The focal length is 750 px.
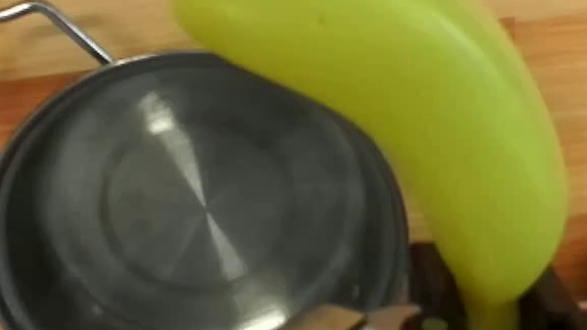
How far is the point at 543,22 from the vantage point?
199mm

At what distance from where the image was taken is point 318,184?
7.78 inches

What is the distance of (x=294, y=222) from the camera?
0.664 feet

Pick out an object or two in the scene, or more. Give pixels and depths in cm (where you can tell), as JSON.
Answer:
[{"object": "pot", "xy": [186, 201], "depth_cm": 20.2}, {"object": "banana", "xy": [420, 67]}]

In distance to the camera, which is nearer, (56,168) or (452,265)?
(452,265)

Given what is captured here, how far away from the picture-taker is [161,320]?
0.205 metres

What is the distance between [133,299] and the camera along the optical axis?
0.673 feet

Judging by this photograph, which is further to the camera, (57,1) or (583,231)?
(583,231)

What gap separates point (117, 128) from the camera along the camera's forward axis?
0.194 metres

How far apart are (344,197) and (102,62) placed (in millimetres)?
69

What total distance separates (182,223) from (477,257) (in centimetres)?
8.8

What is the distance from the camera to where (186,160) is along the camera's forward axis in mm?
199

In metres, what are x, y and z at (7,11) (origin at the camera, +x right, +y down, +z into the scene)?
(-0.069, -0.037, 0.191)

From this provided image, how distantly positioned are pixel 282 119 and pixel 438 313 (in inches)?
3.00

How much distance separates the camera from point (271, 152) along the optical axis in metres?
0.198

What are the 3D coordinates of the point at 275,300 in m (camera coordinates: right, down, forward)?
(-0.005, 0.037, 0.205)

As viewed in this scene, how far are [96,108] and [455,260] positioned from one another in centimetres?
9.6

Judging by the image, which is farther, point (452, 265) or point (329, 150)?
point (329, 150)
